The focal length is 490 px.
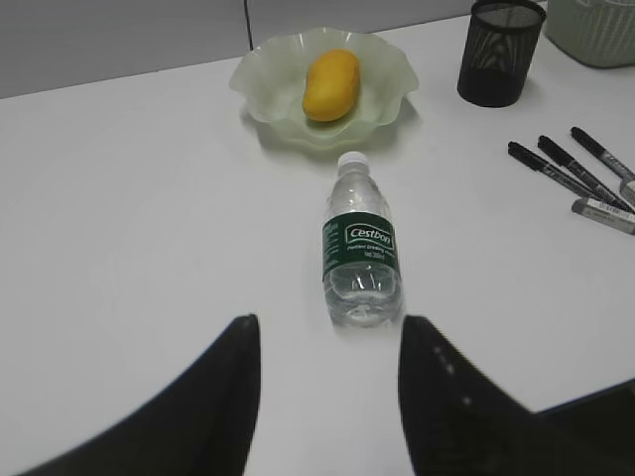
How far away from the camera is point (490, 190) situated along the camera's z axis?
0.50 metres

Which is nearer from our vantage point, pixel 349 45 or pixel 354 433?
pixel 354 433

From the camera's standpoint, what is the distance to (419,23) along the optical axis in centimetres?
75.2

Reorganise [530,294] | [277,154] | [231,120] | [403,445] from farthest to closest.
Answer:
[231,120] → [277,154] → [530,294] → [403,445]

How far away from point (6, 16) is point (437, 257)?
0.57m

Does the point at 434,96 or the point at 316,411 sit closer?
the point at 316,411

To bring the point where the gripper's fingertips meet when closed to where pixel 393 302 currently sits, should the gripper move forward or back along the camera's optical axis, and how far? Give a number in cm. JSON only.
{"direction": "forward", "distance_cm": 23.1}

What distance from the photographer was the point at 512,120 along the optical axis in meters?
0.58

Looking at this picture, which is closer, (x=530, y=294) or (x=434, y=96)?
(x=530, y=294)

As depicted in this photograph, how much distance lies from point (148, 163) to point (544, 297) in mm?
424

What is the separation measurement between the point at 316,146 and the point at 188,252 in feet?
0.61

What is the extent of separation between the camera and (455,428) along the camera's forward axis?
0.08 meters

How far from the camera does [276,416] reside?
351mm

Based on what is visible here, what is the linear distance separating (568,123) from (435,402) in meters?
0.57

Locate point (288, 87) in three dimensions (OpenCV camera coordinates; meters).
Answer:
(-0.038, -0.171, 0.629)

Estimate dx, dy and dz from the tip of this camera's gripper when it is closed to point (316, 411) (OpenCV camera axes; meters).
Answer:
(-0.004, 0.102, 0.232)

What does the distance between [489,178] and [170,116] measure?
15.19 inches

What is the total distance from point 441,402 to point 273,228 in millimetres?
395

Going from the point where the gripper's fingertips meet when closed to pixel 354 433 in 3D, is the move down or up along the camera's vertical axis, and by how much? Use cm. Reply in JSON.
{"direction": "down", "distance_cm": 11.3}

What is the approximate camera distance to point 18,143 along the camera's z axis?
58.5 cm

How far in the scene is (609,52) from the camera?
0.63 m

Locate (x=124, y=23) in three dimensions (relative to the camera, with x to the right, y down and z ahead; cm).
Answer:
(-24.7, -25.3, 63.1)

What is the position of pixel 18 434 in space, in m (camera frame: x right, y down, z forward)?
(-0.213, 0.153, 0.349)

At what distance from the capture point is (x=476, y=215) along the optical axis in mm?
476

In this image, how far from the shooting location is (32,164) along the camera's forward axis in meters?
0.56

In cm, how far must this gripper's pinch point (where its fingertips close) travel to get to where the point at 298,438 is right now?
24.9

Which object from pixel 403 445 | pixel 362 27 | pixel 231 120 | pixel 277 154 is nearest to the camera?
pixel 403 445
